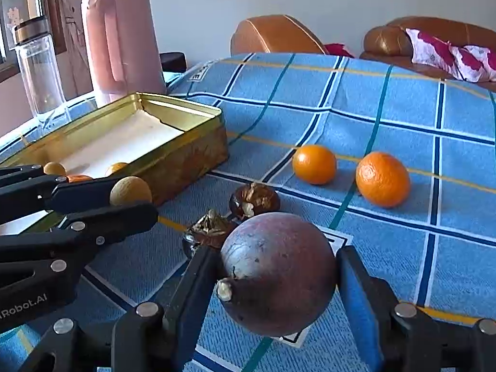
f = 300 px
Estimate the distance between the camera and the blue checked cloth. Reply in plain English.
Approximately 19.5 cm.
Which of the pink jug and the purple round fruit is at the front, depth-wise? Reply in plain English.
The purple round fruit is nearer.
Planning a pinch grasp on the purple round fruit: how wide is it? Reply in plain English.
Probably around 4.4 cm.
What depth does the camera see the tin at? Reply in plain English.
Roughly 34.5 cm.
